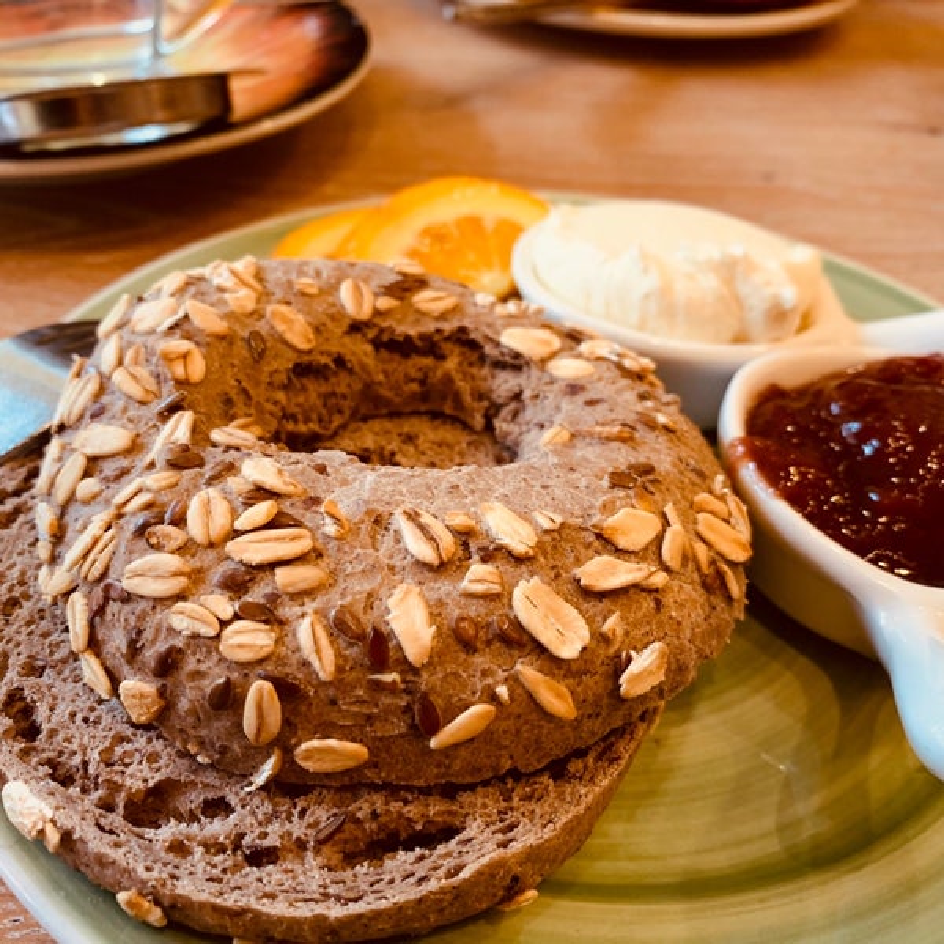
(1) The length of the cream cheese at (677, 269) is what, in cm? Leave out the unit.
Solution: 6.0
(2) For a two-finger grasp, how wide is the bagel at (376, 529), in cm? Leave out the unit.
Solution: 11.6
(3) Which would the camera see as farther away: the bagel at (376, 529) or the orange slice at (449, 230)?
Solution: orange slice
(4) Between the cream cheese at (677, 269) and the orange slice at (449, 230), what's the distance, in cm? Leave out the unit.
Solution: 5.6
